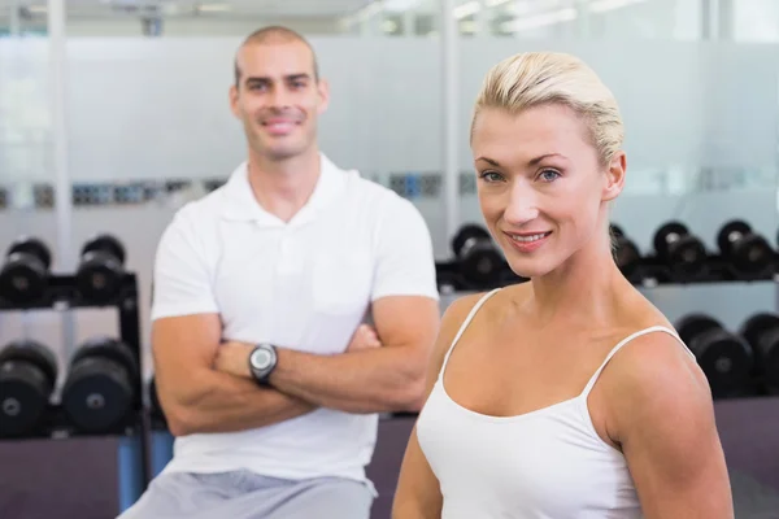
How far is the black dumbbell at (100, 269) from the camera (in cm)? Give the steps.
Endpoints: (108, 234), (93, 303)
Physical size ≈ 23.2 cm
Size in the image = √((108 − 93)² + (303 − 234)²) = 71 px
Focal length ≈ 1030 px
Distance from the camera = focal length × physical size ÷ size in the image = 1030 × 23.2 ÷ 71 = 336.6 cm
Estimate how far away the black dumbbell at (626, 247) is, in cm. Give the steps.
Endpoints: (609, 225), (639, 264)
Physical size ≈ 18.5 cm
Size in the image = √((639 − 609)² + (264 − 225)²) = 49 px
Distance from the camera = focal length × physical size ÷ size in the image = 1030 × 18.5 ÷ 49 = 388.9 cm
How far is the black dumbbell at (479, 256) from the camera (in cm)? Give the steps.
Endpoints: (460, 226), (496, 285)
Physical size ≈ 24.5 cm
Size in the image = √((496 − 460)² + (285 − 226)²) = 69 px
Distance from the camera = focal length × physical size ÷ size in the image = 1030 × 24.5 ÷ 69 = 365.7 cm
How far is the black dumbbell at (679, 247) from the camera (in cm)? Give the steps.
Endpoints: (660, 225), (695, 276)
Physical size ≈ 23.1 cm
Size in the image = √((695 − 660)² + (276 − 225)²) = 62 px
Distance from the camera = focal length × physical size ÷ size in the image = 1030 × 23.1 ÷ 62 = 383.8 cm
